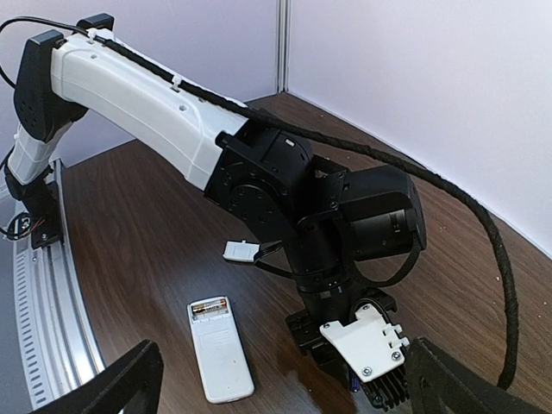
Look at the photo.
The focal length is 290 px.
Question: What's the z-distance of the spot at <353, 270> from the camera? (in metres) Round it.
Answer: 0.24 m

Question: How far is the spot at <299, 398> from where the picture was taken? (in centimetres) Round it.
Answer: 28 cm

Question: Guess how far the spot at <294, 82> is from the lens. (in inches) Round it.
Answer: 35 in

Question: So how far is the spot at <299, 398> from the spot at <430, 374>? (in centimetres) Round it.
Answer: 26 cm

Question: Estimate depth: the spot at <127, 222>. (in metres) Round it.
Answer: 0.46 m

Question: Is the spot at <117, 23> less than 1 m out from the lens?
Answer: Yep

